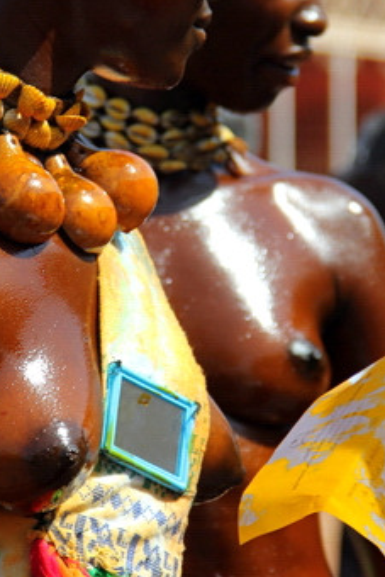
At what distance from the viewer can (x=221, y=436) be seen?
4.25m

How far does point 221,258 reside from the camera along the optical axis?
210 inches

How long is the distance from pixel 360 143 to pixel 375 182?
610mm

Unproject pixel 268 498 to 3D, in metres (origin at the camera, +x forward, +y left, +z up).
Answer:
(3.76, -0.08, -0.23)

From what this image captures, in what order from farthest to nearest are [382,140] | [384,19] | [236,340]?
[384,19] → [382,140] → [236,340]

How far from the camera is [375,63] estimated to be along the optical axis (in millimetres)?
43484

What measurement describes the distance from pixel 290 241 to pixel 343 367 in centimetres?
21

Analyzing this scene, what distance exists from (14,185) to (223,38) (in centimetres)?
189

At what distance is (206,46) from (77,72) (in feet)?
4.97

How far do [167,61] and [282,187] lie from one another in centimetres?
162

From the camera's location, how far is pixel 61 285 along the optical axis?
12.4 ft

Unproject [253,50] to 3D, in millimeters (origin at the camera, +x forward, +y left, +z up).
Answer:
(5533, -97, 378)

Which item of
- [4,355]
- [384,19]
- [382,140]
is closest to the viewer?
[4,355]

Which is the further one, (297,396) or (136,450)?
(297,396)

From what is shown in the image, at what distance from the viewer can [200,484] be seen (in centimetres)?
428

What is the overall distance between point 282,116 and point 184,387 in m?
35.7

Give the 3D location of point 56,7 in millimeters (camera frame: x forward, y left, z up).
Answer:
(3921, 153, 316)

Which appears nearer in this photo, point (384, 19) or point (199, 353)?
point (199, 353)

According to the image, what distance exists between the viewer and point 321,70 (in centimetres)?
4203

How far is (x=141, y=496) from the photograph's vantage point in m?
3.86

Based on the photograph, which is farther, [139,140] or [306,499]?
[139,140]

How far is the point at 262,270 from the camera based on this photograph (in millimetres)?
5331

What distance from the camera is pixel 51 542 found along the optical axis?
146 inches
